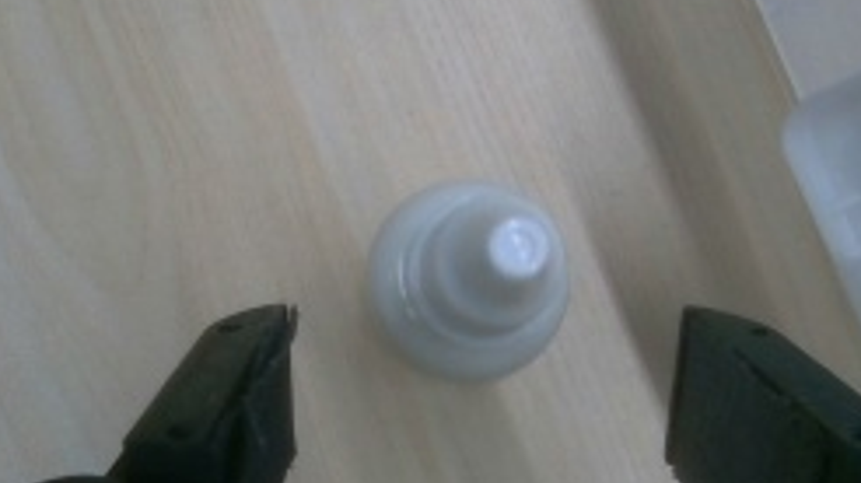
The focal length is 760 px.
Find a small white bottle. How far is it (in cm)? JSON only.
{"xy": [467, 323], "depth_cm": 15.2}
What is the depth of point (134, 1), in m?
0.16
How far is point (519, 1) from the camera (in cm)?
16.4
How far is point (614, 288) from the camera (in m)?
0.16
